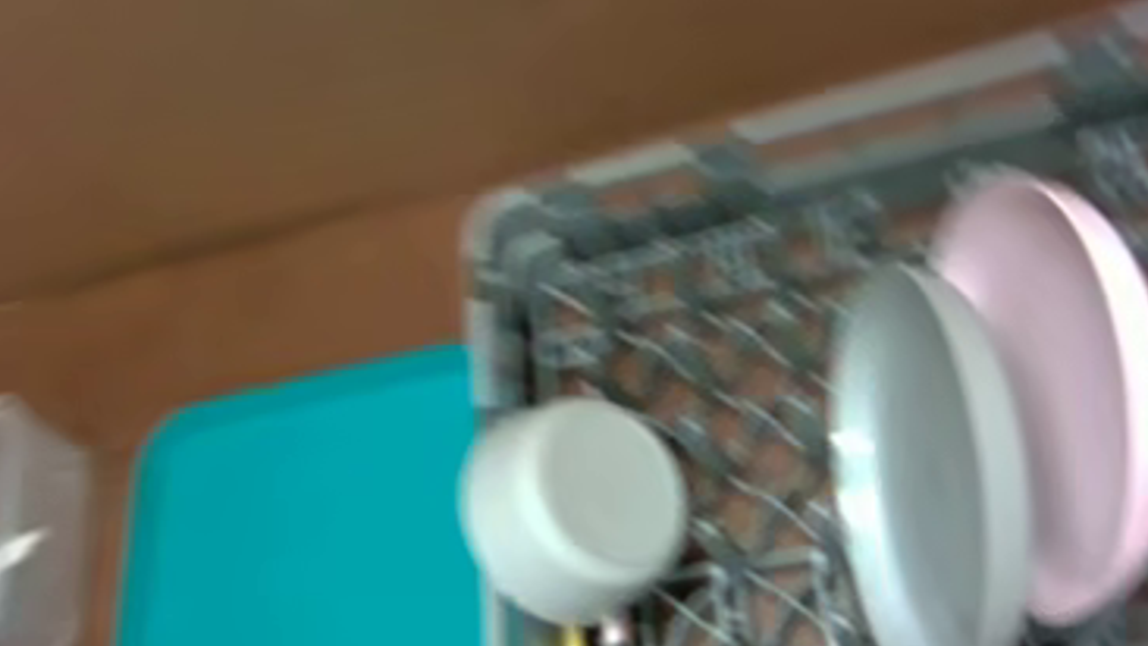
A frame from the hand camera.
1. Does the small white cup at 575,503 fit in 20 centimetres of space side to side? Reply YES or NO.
YES
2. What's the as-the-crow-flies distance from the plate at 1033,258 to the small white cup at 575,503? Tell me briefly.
22.8 centimetres
